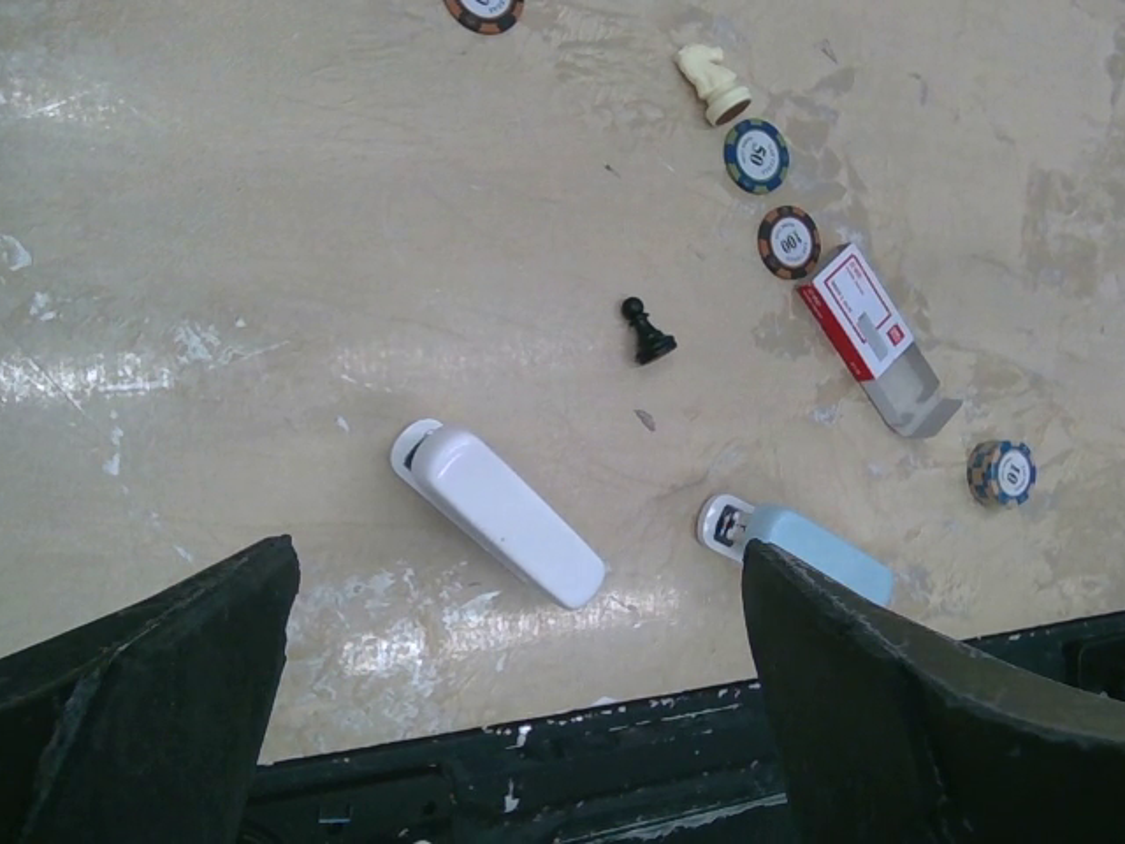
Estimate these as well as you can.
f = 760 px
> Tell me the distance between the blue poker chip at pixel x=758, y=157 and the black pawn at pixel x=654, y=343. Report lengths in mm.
125 millimetres
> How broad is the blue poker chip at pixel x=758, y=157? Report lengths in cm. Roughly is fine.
4 centimetres
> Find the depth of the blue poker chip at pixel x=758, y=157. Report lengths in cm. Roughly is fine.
40 centimetres
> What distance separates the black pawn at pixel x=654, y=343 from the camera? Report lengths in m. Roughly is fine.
0.36 metres
